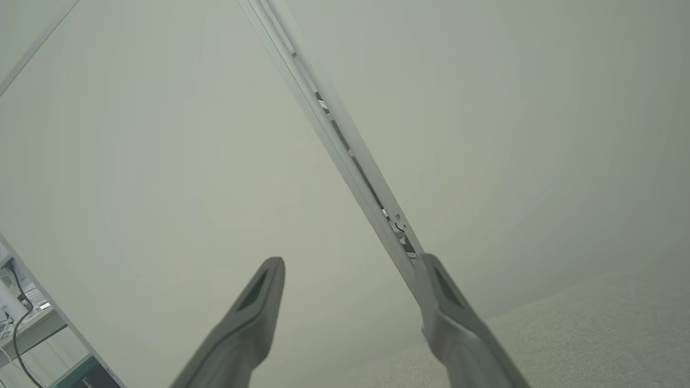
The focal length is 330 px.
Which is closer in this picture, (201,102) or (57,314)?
(201,102)

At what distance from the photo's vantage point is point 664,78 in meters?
0.541

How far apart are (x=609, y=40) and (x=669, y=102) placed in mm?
148

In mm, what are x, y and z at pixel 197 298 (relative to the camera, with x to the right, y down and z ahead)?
(-377, 265, 800)

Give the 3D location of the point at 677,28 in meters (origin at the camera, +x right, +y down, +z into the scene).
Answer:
(0.533, -0.268, 0.524)

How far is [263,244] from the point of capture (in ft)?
2.427

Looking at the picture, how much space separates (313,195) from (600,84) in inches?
21.75

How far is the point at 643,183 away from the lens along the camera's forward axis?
0.578 m

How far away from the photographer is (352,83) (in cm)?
64.6

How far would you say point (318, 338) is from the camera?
0.763 meters

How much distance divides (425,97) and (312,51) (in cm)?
22.8

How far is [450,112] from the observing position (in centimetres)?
62.2

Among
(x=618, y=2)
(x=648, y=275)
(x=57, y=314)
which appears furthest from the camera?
(x=57, y=314)

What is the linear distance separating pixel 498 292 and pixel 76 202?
40.35 inches

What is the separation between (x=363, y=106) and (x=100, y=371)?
1.718 metres

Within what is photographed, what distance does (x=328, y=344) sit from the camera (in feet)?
2.496

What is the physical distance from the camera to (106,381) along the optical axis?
139.2 centimetres

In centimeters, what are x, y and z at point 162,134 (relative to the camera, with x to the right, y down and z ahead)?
(-39.8, -12.8, 72.9)

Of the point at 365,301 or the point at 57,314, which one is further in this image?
the point at 57,314

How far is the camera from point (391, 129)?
0.649 meters

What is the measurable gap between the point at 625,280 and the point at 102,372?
194.8 centimetres

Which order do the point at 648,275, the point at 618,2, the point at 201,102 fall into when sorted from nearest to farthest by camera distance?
the point at 648,275
the point at 618,2
the point at 201,102

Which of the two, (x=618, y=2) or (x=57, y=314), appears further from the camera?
(x=57, y=314)
